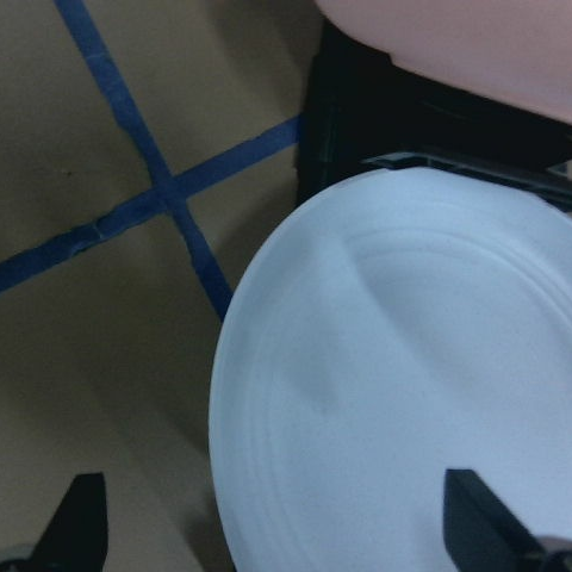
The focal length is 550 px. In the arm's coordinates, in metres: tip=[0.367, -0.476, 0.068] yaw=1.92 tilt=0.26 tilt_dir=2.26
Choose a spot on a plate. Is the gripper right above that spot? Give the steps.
Plate: pixel (412, 334)
Where the gripper would land: (236, 446)
Error right in the picture ≈ 0.077 m
Error up in the picture ≈ 0.036 m
Picture right, in the arm's axes = (cos(yaw), sin(yaw)) = (cos(1.92), sin(1.92)) = (-0.342, 0.940)
Picture up, in the arm's axes = (-sin(yaw), cos(yaw)) = (-0.940, -0.342)
Move = error right × picture right + error up × picture up = 0.077 × (-0.342, 0.940) + 0.036 × (-0.940, -0.342) = (-0.060, 0.060) m
Goal = tip + move = (0.367, -0.476) + (-0.060, 0.060) = (0.307, -0.416) m
Distance to move = √((-0.060)² + 0.060²) = 0.085 m
Lined up (within 0.02 m)? 0.085 ≥ 0.02, so no
